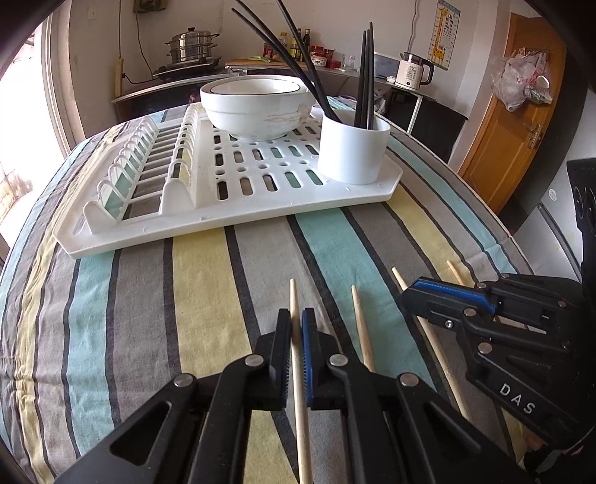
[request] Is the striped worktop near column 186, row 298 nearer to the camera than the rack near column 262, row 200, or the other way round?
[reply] the striped worktop
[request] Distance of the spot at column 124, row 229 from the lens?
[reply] about 0.151 m
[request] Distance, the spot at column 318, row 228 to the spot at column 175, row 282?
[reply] about 0.118 m
